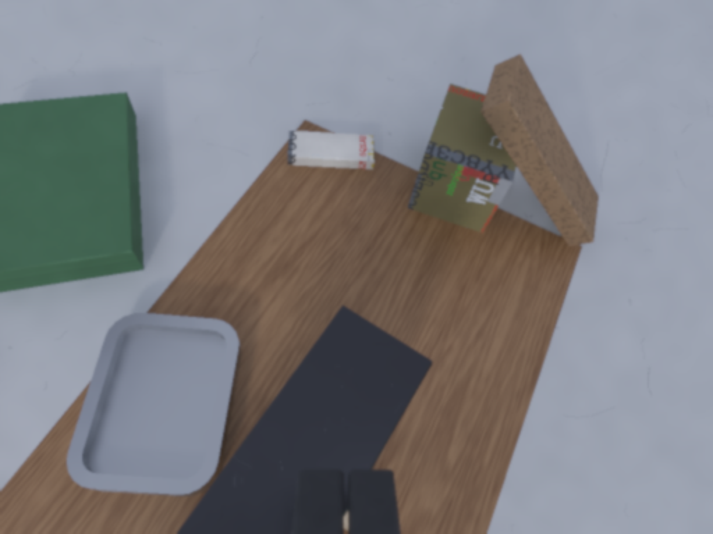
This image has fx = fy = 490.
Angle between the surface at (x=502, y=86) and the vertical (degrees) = 44
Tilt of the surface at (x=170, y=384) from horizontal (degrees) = 0
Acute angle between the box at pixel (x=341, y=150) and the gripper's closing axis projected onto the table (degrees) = 0
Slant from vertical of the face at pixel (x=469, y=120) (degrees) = 90
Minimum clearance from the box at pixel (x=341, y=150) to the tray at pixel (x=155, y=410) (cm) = 14
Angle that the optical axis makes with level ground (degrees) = 61
